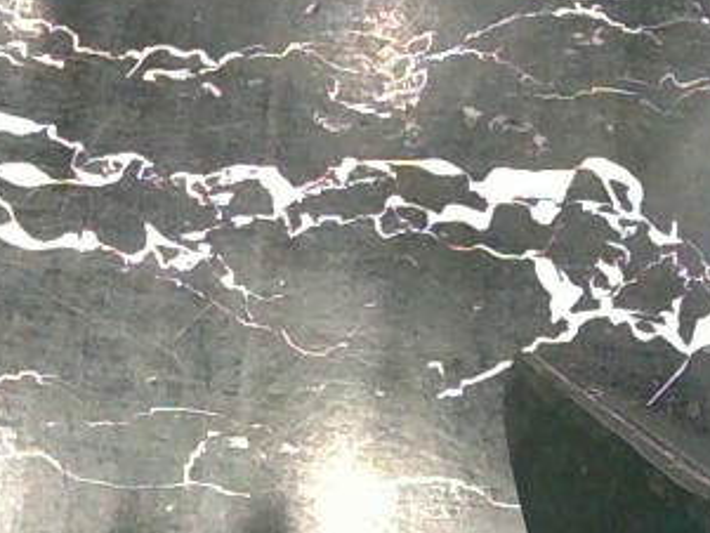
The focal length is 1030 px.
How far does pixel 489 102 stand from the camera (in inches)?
12.43

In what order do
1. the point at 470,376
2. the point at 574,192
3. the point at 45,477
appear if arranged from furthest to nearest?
the point at 574,192 > the point at 470,376 > the point at 45,477

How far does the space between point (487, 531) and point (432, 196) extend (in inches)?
3.72

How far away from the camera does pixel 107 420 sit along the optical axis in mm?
266

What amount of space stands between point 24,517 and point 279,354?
7.9 centimetres

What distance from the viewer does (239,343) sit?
0.915 feet

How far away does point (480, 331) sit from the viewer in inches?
11.54

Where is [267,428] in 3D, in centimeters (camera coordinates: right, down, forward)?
(-2.4, 4.3, 27.4)

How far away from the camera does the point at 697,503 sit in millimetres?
94

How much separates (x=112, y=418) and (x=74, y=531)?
0.100ft

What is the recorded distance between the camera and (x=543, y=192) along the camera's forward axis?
310 mm

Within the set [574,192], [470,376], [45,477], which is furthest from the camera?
[574,192]

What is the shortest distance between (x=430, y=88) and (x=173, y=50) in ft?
0.257

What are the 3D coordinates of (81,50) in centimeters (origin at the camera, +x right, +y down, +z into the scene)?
(-8.2, -6.4, 29.7)

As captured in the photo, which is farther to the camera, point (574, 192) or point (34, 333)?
point (574, 192)

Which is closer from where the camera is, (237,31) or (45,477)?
(45,477)

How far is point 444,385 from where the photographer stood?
28.6 cm

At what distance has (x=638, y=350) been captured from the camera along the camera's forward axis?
300mm

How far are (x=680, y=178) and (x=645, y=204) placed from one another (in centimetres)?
1.5

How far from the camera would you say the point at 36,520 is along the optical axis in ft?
0.838

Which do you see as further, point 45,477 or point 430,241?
point 430,241

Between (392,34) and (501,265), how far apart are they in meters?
0.079

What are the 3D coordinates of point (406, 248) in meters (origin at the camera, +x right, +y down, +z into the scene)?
(0.014, -0.005, 0.297)
